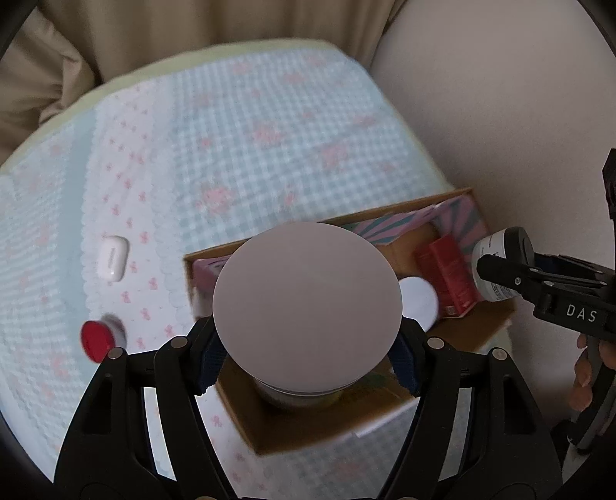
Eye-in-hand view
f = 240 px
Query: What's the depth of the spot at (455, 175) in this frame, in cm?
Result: 50.2 cm
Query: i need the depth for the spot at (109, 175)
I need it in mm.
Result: 260 mm
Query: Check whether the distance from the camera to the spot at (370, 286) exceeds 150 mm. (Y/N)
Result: N
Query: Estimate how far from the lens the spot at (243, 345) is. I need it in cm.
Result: 6.8 cm
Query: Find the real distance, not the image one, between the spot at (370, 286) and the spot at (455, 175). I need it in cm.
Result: 58.0 cm
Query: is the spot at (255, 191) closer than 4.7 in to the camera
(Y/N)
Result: N
